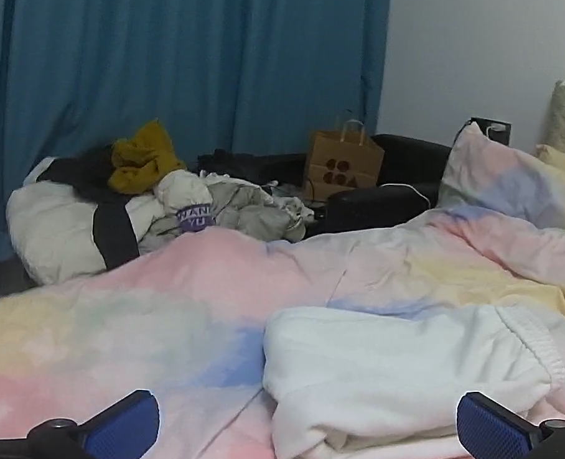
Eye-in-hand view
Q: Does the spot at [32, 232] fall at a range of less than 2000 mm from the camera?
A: Yep.
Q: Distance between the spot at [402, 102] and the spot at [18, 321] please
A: 1840 mm.
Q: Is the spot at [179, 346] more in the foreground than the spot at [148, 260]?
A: Yep.
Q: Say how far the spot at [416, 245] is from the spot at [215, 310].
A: 501 mm.
